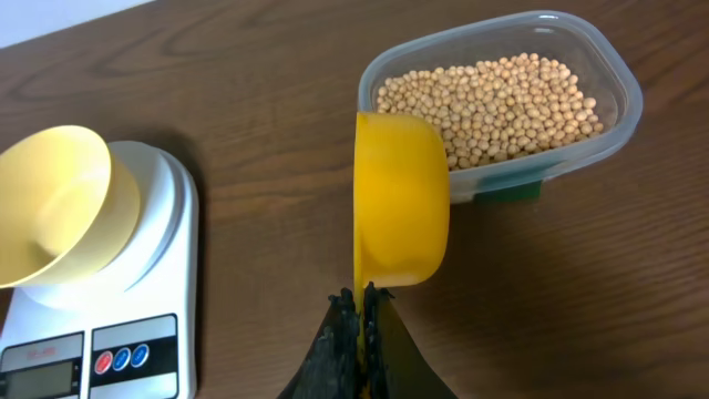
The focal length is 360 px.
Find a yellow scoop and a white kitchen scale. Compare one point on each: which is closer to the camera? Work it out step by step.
Yellow scoop: pixel (402, 197), depth ~ 10.6 cm
White kitchen scale: pixel (96, 339), depth ~ 25.6 cm
Comparison: 10.6 < 25.6
Answer: yellow scoop
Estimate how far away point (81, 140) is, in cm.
26.3
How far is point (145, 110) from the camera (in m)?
0.386
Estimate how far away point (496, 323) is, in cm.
23.1
